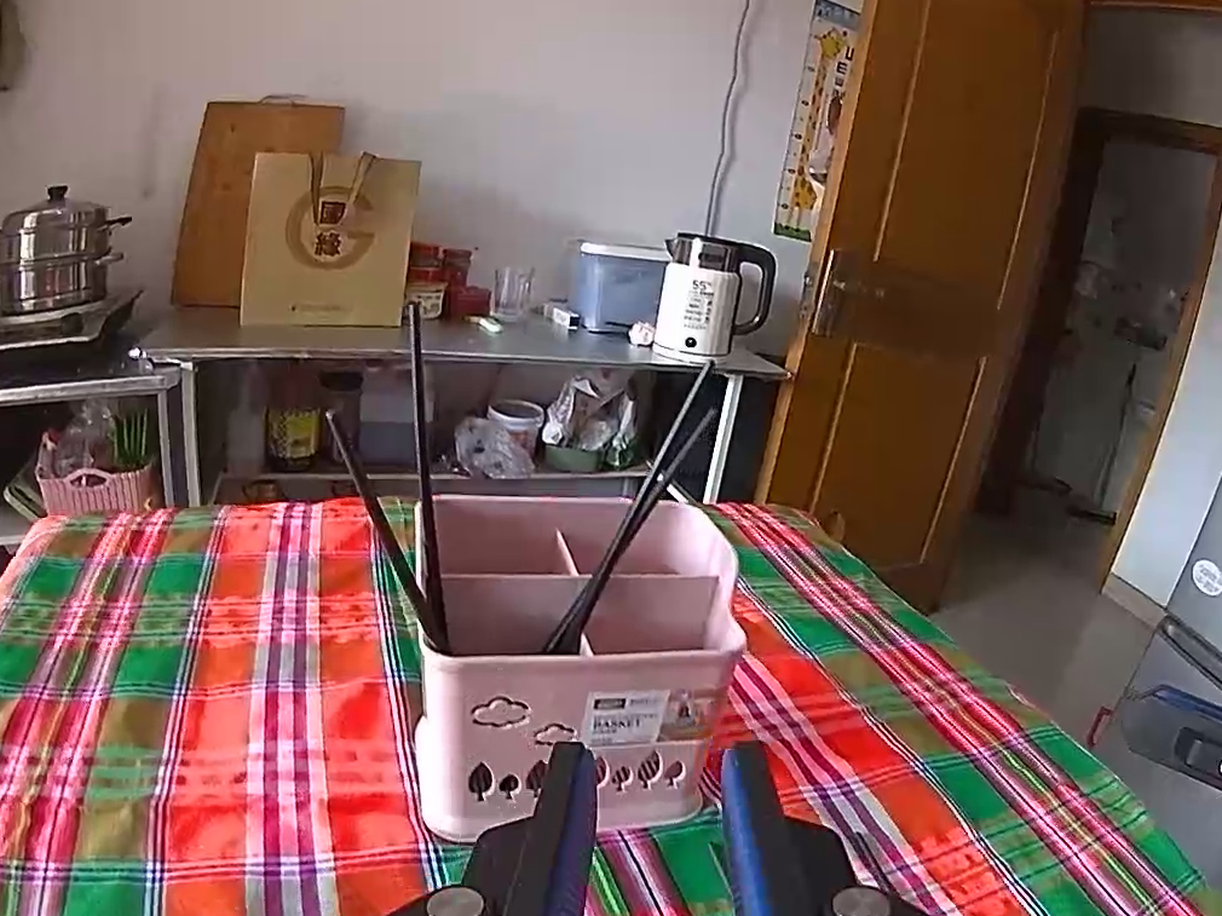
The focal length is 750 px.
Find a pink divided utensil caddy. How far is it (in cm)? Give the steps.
Pixel: (644, 687)
Endpoints: (424, 667), (732, 673)
Span in pixels = √((732 − 424)² + (673 − 667)²) = 308 px
True span ≈ 13.9 cm
Distance from the camera = focal length × true span / span in pixels = 750 × 13.9 / 308 = 33.8 cm
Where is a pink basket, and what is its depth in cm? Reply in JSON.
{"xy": [85, 491], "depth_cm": 95.8}
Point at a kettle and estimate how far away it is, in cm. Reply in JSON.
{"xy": [697, 322], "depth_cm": 132.6}
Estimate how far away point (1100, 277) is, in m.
3.09
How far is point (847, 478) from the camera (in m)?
1.72
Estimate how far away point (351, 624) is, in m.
0.47
